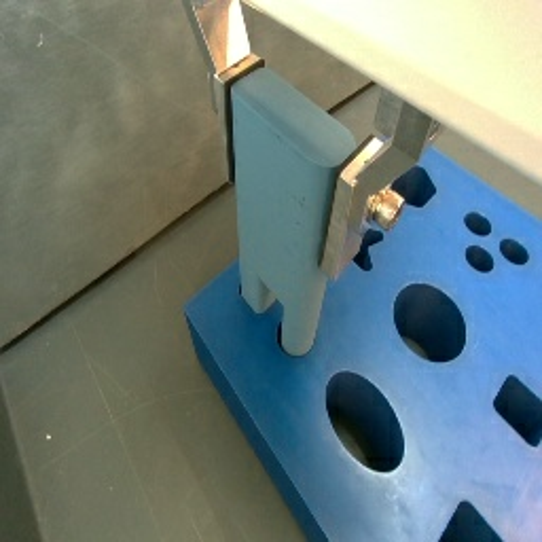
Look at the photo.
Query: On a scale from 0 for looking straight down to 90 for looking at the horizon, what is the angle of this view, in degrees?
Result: 39
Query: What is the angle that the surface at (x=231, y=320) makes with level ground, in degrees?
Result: 0
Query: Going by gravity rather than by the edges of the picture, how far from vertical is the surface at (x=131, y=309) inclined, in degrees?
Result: 90
